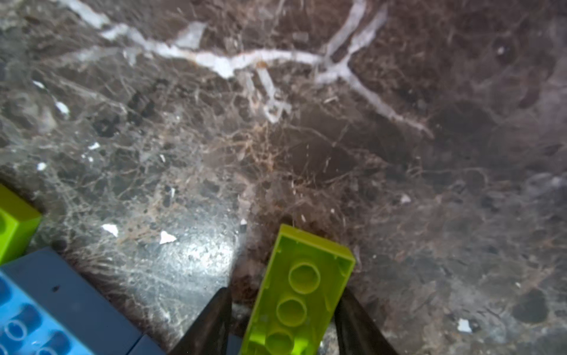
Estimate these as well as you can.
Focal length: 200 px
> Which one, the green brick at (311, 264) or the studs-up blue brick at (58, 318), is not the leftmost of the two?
the green brick
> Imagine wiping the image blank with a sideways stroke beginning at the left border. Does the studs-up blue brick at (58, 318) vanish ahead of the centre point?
yes
